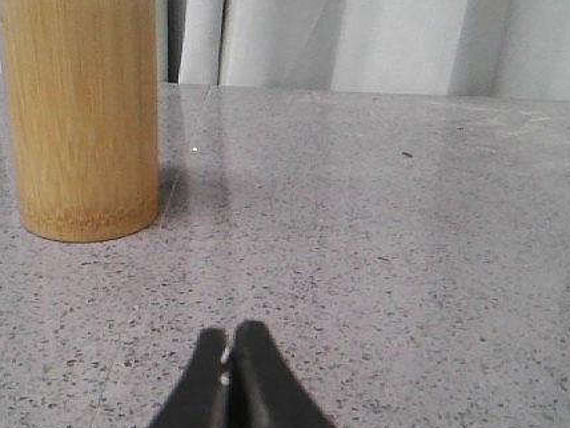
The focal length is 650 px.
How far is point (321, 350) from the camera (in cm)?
27.2
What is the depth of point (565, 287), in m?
0.328
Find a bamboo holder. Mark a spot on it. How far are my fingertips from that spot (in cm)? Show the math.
Where the fingertips would meet: at (245, 375), depth ≈ 11.7 cm
Bamboo holder: at (79, 106), depth ≈ 32.0 cm
Forward = object depth - fingertip depth = 32.0 - 11.7 = 20.3 cm
Right of the fingertips ≈ -7.6 cm
Down from the fingertips ≈ -7.5 cm
Straight-line distance = sqrt(forward^2 + right^2 + down^2) = sqrt(20.3^2 + (-7.6)^2 + (-7.5)^2) = 22.9 cm
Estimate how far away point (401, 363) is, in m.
0.267
